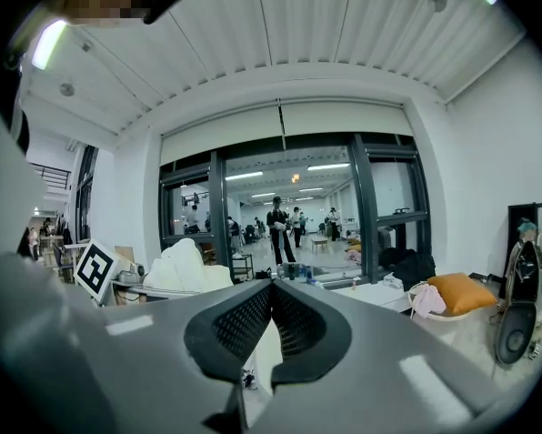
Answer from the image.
The distance between the lens and the surface at (305, 154) is 11.2 feet.
The distance between the lens and the surface at (372, 237) is 4.1 feet.
The distance between the lens and the surface at (380, 159) is 4.4 feet.
The distance between the lens and the surface at (338, 240) is 16.3 feet.
The distance between the lens and the surface at (172, 220) is 5.8 feet.
The distance between the lens and the surface at (357, 166) is 4.5 feet.
Along the camera's viewing axis, the surface at (255, 101) is 4.4 feet out.
The distance from the surface at (338, 240) to the surface at (305, 154) is 11.4 feet.
